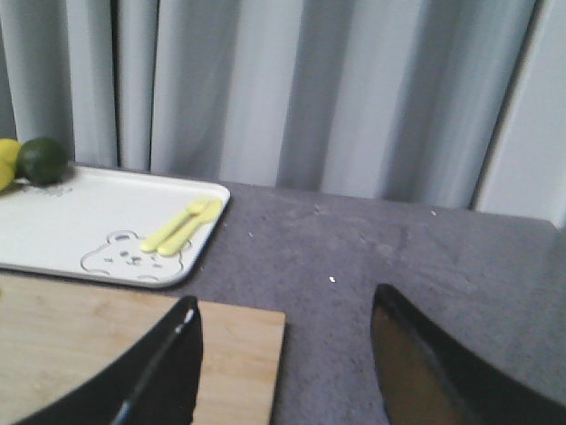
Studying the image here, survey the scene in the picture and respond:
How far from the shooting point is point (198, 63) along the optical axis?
71.2 cm

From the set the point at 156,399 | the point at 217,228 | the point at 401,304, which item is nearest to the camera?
the point at 156,399

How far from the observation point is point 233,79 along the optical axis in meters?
0.730

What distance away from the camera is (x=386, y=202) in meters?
0.743

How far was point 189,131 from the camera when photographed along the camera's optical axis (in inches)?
30.30

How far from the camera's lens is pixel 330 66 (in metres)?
0.699

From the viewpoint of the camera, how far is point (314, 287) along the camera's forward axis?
1.693 feet

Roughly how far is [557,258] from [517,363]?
25.4 cm

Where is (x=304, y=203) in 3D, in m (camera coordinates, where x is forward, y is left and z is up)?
(0.713, -0.035, 0.015)

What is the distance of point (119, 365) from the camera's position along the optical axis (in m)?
0.081

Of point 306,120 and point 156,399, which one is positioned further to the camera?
point 306,120

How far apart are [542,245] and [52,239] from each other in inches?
26.16

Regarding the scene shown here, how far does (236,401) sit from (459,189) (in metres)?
0.550

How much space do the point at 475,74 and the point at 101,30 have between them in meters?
0.568

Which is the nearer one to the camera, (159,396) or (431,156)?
(159,396)

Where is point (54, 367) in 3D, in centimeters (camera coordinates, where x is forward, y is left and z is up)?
(36.3, 18.3, -12.4)

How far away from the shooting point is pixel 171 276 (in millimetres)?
486

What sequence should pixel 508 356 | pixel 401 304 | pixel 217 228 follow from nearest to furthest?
pixel 401 304 < pixel 508 356 < pixel 217 228

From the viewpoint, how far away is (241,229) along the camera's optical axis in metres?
0.618

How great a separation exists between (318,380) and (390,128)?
0.449 meters

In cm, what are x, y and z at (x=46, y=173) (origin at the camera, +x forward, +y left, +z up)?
(65.7, 34.7, 5.7)

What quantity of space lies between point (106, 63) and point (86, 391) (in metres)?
0.727
